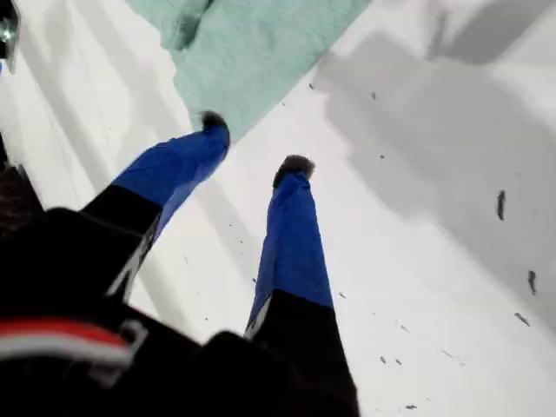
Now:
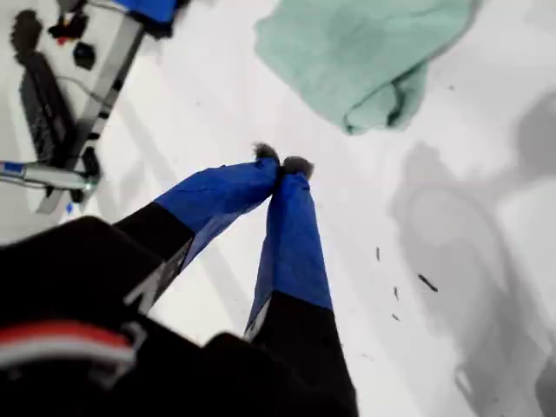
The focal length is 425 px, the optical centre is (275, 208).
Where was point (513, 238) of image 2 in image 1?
out of view
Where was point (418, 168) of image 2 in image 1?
out of view
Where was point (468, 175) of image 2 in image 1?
out of view
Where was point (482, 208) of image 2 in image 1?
out of view
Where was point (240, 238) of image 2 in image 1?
[256, 182]
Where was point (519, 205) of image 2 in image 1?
out of view
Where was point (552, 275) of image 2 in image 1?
out of view
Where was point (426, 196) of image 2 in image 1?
out of view
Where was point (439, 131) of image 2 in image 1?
out of view
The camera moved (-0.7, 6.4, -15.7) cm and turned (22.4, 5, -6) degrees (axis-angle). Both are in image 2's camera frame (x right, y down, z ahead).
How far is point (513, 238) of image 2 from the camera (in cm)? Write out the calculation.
Same point in image 1: out of view, so can't triangulate
Estimated depth ≈ 26.5 cm
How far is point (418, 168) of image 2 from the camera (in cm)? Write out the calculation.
Same point in image 1: out of view, so can't triangulate
Estimated depth ≈ 31.1 cm
